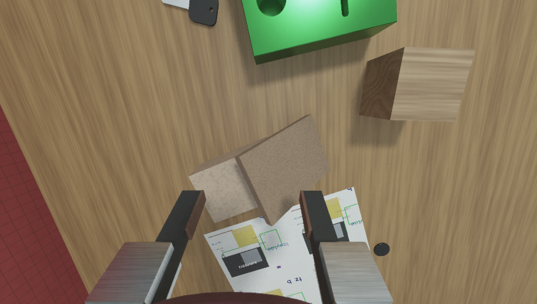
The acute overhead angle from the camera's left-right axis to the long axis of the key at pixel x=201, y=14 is 13°.
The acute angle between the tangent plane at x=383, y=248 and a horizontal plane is 0°.
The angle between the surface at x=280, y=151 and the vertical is 50°.
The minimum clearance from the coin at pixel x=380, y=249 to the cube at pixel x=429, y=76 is 17.5 centimeters.
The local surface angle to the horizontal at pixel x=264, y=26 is 0°.
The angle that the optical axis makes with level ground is 74°.
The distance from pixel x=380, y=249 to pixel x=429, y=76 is 22.8 centimeters.
